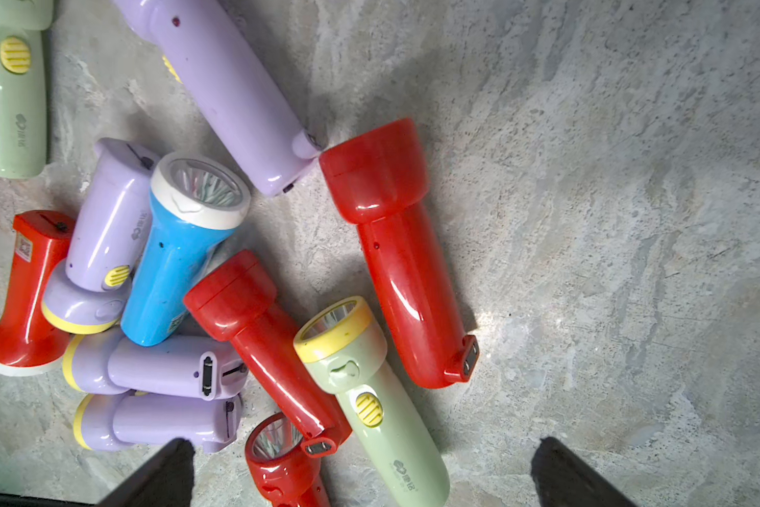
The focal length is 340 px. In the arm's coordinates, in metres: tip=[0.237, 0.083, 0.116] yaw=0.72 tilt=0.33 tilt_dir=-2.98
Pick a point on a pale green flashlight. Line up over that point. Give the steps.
Pale green flashlight: pixel (342, 343)
Going straight down, the gripper lands at: (402, 328)
Offset right in the picture ≈ -0.028 m
Offset up in the picture ≈ -0.009 m
Picture right, in the arm's axes = (cos(yaw), sin(yaw)) = (cos(0.72), sin(0.72)) = (0.752, 0.659)
Picture up, in the arm's axes = (-sin(yaw), cos(yaw)) = (-0.659, 0.752)
Move = offset right · picture right + offset up · picture up = -0.028 · (0.752, 0.659) + (-0.009) · (-0.659, 0.752) = (-0.015, -0.025) m
New position = tip + move = (0.237, 0.083) + (-0.015, -0.025) = (0.222, 0.058) m
Length of the move = √((-0.015)² + (-0.025)²) = 0.029 m
Lined up to begin with (within 0.02 m)? 0.029 ≥ 0.02, so no
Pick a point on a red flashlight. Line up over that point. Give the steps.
Red flashlight: pixel (229, 303)
Going straight down, the gripper lands at: (402, 328)
Offset right in the picture ≈ -0.093 m
Offset up in the picture ≈ 0.003 m
Picture right, in the arm's axes = (cos(yaw), sin(yaw)) = (cos(0.72), sin(0.72)) = (0.752, 0.659)
Picture up, in the arm's axes = (-sin(yaw), cos(yaw)) = (-0.659, 0.752)
Move = offset right · picture right + offset up · picture up = -0.093 · (0.752, 0.659) + 0.003 · (-0.659, 0.752) = (-0.072, -0.059) m
New position = tip + move = (0.237, 0.083) + (-0.072, -0.059) = (0.165, 0.024) m
Length of the move = √((-0.072)² + (-0.059)²) = 0.093 m
Lined up to begin with (within 0.02 m)? 0.093 ≥ 0.02, so no
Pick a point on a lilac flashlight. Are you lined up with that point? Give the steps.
Lilac flashlight: pixel (87, 292)
Going straight down, the gripper lands at: (402, 328)
Offset right in the picture ≈ -0.202 m
Offset up in the picture ≈ -0.005 m (measured parallel to the ground, though from here the point appears above the landing spot)
Picture right, in the arm's axes = (cos(yaw), sin(yaw)) = (cos(0.72), sin(0.72)) = (0.752, 0.659)
Picture up, in the arm's axes = (-sin(yaw), cos(yaw)) = (-0.659, 0.752)
Move = offset right · picture right + offset up · picture up = -0.202 · (0.752, 0.659) + (-0.005) · (-0.659, 0.752) = (-0.149, -0.137) m
New position = tip + move = (0.237, 0.083) + (-0.149, -0.137) = (0.088, -0.054) m
Length of the move = √((-0.149)² + (-0.137)²) = 0.202 m
Lined up (within 0.02 m)? 0.202 ≥ 0.02, so no
